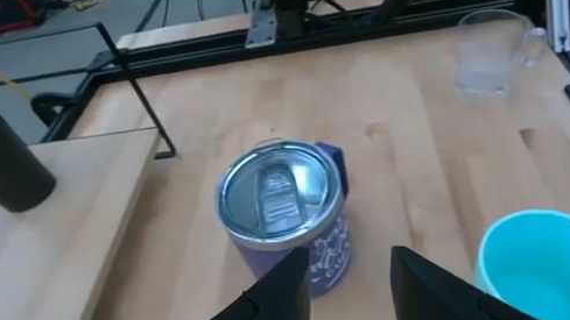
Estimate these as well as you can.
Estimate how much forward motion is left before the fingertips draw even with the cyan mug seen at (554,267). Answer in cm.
The approach depth from the fingertips to the cyan mug seen at (554,267) is about 15.1cm.
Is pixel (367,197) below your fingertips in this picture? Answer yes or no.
No.
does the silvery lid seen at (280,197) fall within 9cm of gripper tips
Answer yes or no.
no
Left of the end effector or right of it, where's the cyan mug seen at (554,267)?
Relative to my fingers, the cyan mug seen at (554,267) is on my right.
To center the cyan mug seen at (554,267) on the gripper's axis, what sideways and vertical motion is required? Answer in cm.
The alignment correction needed for the cyan mug seen at (554,267) in the gripper's own frame is 16.7cm right and 8.7cm down.
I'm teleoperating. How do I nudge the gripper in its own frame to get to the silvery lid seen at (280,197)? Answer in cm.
In the end effector's own frame, reaching the silvery lid seen at (280,197) takes a move of 3.9cm left, 4.1cm down and 17.8cm forward.
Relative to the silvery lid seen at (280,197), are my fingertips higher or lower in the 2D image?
In the 2D image, the fingertips appear lower than the silvery lid seen at (280,197).
